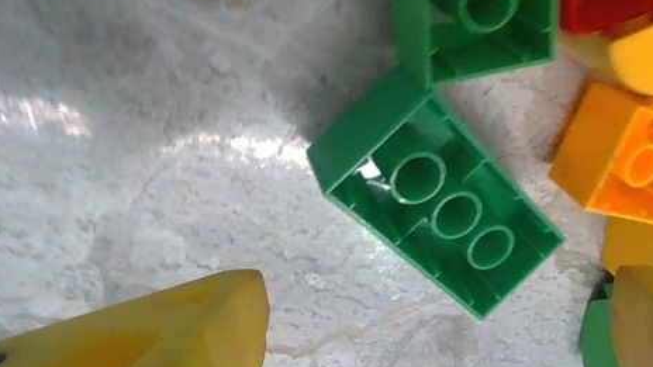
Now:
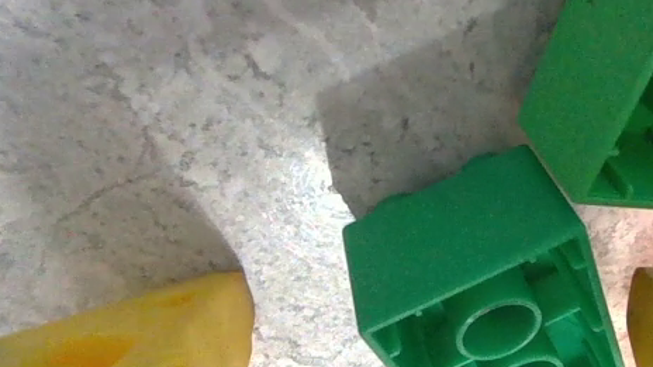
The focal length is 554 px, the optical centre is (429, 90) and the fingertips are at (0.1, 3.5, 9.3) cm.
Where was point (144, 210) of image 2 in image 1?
[180, 184]
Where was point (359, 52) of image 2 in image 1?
[275, 43]
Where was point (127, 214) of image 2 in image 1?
[171, 189]
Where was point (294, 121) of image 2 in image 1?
[253, 98]
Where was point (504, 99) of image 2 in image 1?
[380, 44]
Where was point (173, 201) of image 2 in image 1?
[196, 173]
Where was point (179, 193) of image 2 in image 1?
[198, 166]
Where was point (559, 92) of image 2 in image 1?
[401, 26]
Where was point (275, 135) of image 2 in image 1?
[244, 111]
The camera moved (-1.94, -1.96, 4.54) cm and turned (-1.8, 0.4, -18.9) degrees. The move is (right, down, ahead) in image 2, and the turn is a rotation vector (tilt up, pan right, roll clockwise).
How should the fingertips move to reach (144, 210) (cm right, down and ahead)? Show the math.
Match in image 1: (180, 184)
Lens distortion: small
Corrected for the turn = (180, 184) rotated by (1.8, -0.4, 18.9) degrees = (162, 81)
Parallax in y = 81 - 210 = -129 px
Pixels from centre = 81 - 90 = -9 px
Depth = (focal length * move down - pixels from centre * move ahead) / parallax = (554 * (-1.96) - (-9) * 4.54) / (-129) = (-1085.84 - (-40.86)) / (-129) = -1044.98 / (-129) = 8.1 cm
Right of the camera = (x - centre x) * depth / focal length = (144 - 429) * 8.1 / 554 = -4.2 cm
Down from the camera = (y - centre y) * depth / focal length = (210 - 90) * 8.1 / 554 = 1.8 cm
Offset = (right, down, depth) - fingertips = (-4.2, 1.8, 8.1) - (0.1, 3.5, 9.3) = (-4.3, -1.7, -1.2) cm
Between the fingers? no
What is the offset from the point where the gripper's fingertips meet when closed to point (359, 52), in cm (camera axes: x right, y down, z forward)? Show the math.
Match in image 1: (275, 43)
Lens distortion: small
Corrected for the turn = (275, 43) rotated by (1.8, -0.4, 18.9) degrees = (297, -23)
Parallax in y = -23 - 52 = -75 px
Pixels from centre = -23 - 90 = -113 px
Depth = (focal length * move down - pixels from centre * move ahead) / parallax = (554 * (-1.96) - (-113) * 4.54) / (-75) = (-1085.84 - (-513.02)) / (-75) = -572.82 / (-75) = 7.6 cm
Right of the camera = (x - centre x) * depth / focal length = (359 - 429) * 7.6 / 554 = -1.0 cm
Down from the camera = (y - centre y) * depth / focal length = (52 - 90) * 7.6 / 554 = -0.5 cm
Offset = (right, down, depth) - fingertips = (-1.0, -0.5, 7.6) - (0.1, 3.5, 9.3) = (-1.1, -4.0, -1.7) cm
Between the fingers? no
